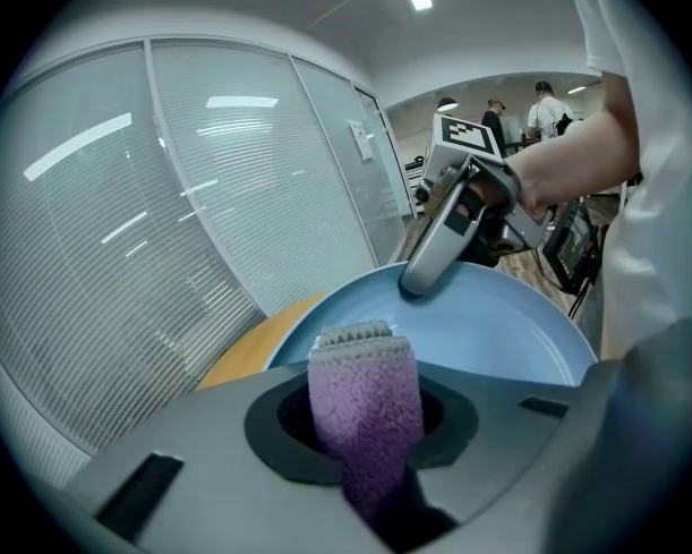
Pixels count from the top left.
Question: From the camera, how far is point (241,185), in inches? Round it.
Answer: 27 inches

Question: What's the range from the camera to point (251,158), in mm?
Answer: 711 millimeters

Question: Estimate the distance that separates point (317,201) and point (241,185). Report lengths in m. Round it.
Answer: 0.51 meters

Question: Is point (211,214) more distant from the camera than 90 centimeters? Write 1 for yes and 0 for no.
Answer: 0

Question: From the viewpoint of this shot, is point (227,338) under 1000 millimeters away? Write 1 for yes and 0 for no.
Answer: 1

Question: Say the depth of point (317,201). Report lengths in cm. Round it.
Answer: 109 centimeters

